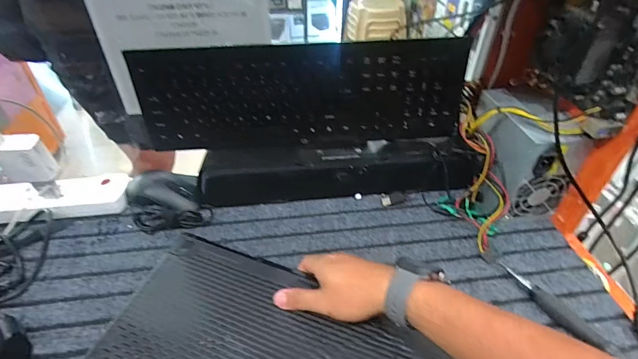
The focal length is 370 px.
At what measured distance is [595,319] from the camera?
436 millimetres

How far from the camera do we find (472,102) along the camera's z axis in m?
0.58

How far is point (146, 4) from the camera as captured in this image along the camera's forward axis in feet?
1.48

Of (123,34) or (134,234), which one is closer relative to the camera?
(123,34)

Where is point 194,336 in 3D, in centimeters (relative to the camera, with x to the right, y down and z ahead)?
(-13.0, 16.4, 38.7)

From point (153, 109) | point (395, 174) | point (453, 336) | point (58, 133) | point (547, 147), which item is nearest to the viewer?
point (453, 336)

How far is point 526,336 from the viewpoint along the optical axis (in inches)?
10.42

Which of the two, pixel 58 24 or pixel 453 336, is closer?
pixel 453 336

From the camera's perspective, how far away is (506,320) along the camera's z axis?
282mm

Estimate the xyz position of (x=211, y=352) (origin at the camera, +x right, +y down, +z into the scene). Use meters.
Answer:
(-0.109, 0.176, 0.376)

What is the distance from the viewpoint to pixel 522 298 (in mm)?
458

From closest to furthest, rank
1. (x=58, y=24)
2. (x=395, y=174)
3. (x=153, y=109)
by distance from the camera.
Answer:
(x=153, y=109)
(x=395, y=174)
(x=58, y=24)

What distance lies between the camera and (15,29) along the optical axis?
3.158 ft

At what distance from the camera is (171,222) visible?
539 millimetres

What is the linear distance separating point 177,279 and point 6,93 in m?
1.74

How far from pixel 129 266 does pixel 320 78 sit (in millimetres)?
360

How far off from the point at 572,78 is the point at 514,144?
10.0 cm

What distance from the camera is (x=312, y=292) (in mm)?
381

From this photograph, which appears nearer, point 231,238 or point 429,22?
point 231,238

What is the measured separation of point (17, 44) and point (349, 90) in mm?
1014

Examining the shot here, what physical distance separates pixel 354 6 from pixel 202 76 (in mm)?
1942

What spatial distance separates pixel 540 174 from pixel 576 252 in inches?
5.12

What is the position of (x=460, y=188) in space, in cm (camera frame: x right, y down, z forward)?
(22.6, 1.4, 59.1)
